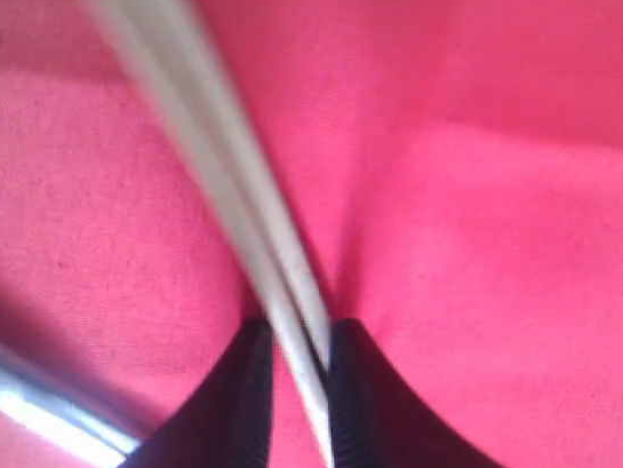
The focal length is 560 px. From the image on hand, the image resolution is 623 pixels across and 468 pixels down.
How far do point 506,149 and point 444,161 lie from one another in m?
0.014

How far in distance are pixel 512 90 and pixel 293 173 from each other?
4.6cm

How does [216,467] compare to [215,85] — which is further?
[215,85]

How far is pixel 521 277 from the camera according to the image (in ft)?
0.435

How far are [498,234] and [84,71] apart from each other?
9.0cm

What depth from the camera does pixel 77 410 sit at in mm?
115

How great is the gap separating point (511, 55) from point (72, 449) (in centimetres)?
11.8

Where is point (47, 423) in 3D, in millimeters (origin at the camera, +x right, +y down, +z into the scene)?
(-53, 38, 114)

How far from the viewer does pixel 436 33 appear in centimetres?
10.2

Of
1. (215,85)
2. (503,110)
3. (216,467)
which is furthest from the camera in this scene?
(503,110)

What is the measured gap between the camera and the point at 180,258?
105mm

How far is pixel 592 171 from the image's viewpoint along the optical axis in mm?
125

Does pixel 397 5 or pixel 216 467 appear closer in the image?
pixel 216 467

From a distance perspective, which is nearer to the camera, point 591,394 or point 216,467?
point 216,467

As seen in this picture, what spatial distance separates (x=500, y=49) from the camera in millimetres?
107

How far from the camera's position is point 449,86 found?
0.107 metres

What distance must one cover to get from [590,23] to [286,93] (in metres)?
0.061

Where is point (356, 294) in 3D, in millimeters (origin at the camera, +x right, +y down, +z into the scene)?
(10, 13, 122)

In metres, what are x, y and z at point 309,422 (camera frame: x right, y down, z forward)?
(-0.001, 0.043, 0.131)

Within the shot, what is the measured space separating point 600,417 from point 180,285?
12.4cm

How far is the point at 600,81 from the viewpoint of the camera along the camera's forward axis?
0.379 feet

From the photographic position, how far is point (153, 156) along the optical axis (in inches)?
3.74

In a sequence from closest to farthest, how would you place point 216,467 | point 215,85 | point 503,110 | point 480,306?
point 216,467
point 215,85
point 503,110
point 480,306
